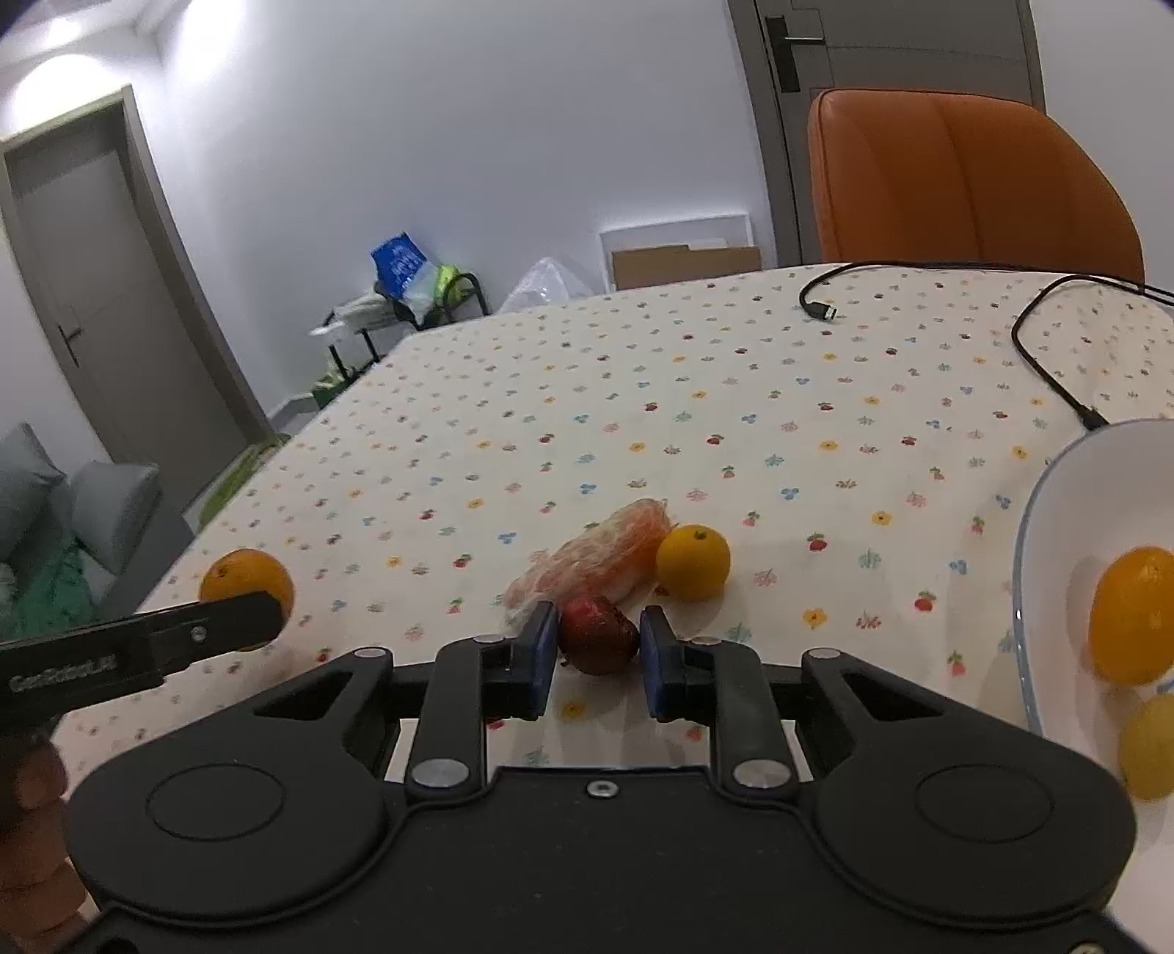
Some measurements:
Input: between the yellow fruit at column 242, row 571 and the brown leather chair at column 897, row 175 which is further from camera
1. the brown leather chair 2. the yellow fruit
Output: 1.
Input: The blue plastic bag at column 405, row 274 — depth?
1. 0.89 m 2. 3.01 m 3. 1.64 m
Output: 3.
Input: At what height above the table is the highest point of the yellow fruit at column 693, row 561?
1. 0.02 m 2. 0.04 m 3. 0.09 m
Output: 1.
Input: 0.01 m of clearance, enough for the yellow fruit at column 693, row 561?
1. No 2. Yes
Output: 1.
